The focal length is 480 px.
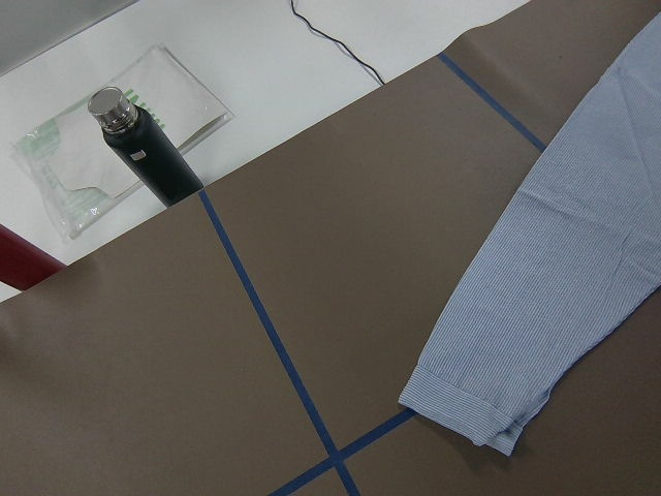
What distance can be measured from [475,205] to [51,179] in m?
0.73

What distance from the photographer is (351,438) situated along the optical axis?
1.595ft

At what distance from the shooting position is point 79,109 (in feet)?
3.03

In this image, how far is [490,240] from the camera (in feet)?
1.81

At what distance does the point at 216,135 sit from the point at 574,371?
66.6 cm

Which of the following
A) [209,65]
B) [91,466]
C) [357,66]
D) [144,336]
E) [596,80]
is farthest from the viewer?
[209,65]

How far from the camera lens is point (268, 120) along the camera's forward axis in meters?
0.85

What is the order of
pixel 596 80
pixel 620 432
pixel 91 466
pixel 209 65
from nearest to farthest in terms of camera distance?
1. pixel 620 432
2. pixel 91 466
3. pixel 596 80
4. pixel 209 65

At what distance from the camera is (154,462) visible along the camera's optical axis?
20.22 inches

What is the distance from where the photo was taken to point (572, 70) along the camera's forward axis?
642mm

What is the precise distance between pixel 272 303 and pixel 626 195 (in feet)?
1.40

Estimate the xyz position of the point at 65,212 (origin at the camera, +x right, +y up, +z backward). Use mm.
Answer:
(-449, 65, -812)

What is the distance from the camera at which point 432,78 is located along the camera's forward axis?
684 millimetres

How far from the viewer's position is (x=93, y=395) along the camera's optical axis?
1.843 ft

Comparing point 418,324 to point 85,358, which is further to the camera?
point 85,358

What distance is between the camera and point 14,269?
2.014 ft

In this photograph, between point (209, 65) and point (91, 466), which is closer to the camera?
point (91, 466)

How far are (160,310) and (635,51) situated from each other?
0.70 m

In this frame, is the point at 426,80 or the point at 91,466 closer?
the point at 91,466

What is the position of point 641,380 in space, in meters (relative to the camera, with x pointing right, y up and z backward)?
(0.298, -0.125, -0.459)

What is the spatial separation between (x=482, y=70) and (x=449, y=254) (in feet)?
0.96

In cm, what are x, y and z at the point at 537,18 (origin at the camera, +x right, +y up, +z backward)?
(30.1, 33.9, -69.8)

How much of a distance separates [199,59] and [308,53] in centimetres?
21.9
